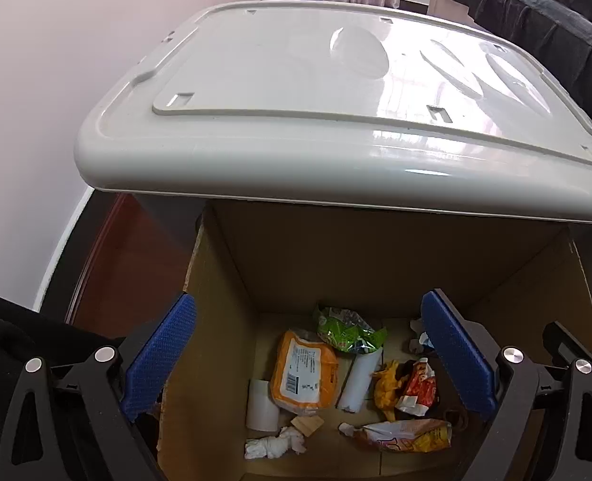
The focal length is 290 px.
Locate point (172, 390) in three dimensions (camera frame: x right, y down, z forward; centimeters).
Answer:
(-7.9, 9.6, 15.6)

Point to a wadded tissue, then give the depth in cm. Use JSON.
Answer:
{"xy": [275, 442], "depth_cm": 34.8}

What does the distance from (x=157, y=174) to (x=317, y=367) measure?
0.327m

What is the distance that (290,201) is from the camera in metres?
0.182

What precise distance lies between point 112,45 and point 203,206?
23.57 inches

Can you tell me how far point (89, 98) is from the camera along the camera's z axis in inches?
17.91

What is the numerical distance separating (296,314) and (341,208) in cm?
28.8

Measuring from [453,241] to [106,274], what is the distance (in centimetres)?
63.1

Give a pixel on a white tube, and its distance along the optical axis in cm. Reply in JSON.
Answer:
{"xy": [358, 382], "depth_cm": 40.1}

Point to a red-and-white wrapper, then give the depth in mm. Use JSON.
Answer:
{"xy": [418, 387], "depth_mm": 340}

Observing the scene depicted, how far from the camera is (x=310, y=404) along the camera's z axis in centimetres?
35.1

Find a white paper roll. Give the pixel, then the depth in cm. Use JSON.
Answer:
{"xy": [261, 406], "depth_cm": 36.8}

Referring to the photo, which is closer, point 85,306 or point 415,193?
point 415,193

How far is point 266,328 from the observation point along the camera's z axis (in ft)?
1.507

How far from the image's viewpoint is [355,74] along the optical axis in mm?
246

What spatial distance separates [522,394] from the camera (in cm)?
4.9

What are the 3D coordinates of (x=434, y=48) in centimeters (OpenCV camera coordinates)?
(19.1, -26.4, 30.6)

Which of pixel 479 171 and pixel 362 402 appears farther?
pixel 362 402

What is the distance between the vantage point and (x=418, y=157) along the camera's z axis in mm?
178

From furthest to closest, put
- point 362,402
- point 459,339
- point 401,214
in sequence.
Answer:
point 362,402, point 401,214, point 459,339

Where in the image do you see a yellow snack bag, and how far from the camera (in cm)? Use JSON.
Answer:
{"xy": [403, 432], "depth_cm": 31.7}

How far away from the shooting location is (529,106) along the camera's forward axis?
0.241m

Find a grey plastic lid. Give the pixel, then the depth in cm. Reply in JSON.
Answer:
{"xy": [332, 112], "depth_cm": 20.8}
